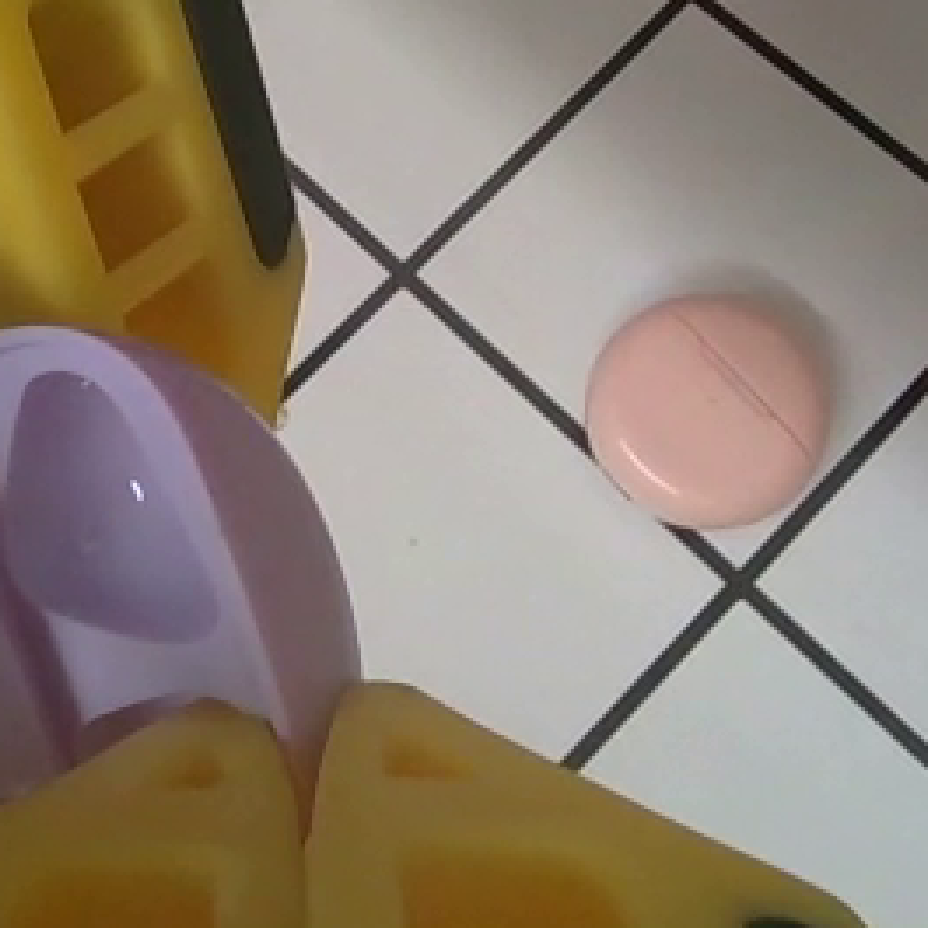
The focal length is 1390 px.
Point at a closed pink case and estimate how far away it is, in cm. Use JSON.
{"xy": [716, 411], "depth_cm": 28.5}
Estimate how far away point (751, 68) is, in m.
0.329
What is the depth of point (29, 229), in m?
0.095
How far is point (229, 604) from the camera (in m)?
0.083
